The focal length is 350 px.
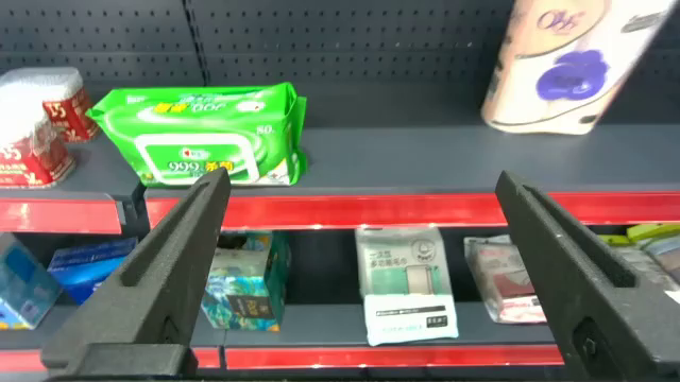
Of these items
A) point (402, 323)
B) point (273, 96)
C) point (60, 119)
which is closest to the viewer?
point (273, 96)

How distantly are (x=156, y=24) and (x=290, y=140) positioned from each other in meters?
0.417

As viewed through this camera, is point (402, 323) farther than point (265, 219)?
Yes

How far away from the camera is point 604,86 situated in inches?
16.90

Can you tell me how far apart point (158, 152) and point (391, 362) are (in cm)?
59.2

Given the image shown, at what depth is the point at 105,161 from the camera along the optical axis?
47.3 centimetres

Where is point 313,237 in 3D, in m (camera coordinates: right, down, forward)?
(-0.063, 0.102, 0.878)

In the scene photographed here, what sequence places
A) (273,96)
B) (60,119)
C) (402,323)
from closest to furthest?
(273,96) → (60,119) → (402,323)

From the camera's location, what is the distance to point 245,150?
361 millimetres

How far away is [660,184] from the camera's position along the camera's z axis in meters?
0.395

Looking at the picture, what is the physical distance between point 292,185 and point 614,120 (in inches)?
18.86

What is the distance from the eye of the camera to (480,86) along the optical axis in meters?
0.613

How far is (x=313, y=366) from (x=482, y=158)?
0.555m

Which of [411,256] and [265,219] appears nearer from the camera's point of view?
[265,219]

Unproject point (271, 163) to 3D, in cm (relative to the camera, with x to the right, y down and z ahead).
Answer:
(-7.3, -3.5, 37.8)

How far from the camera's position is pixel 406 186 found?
406mm

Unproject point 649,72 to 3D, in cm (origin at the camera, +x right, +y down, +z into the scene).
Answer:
(56.7, -22.7, 63.3)

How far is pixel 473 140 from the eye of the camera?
0.479m

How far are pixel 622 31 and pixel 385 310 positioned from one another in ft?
1.814

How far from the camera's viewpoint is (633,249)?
783 mm

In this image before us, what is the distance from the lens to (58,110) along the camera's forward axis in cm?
48.0

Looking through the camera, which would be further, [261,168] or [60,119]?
[60,119]

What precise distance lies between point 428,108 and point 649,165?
290 mm
